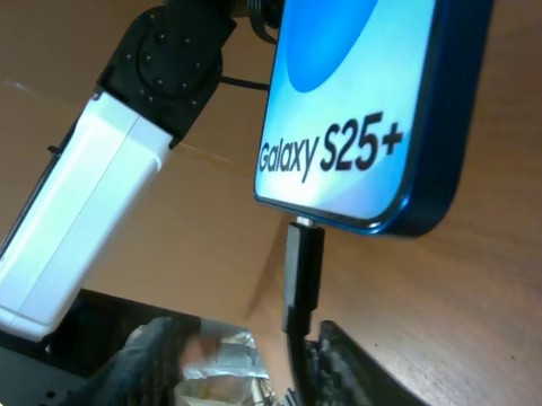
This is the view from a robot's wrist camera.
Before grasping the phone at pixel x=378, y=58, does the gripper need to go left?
No

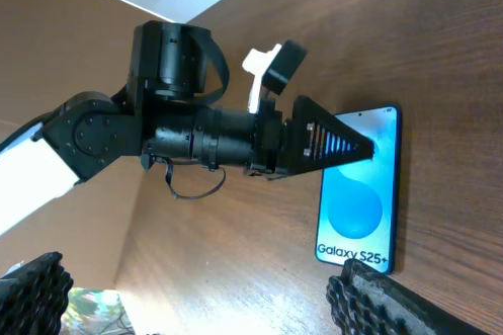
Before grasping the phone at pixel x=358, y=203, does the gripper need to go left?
No

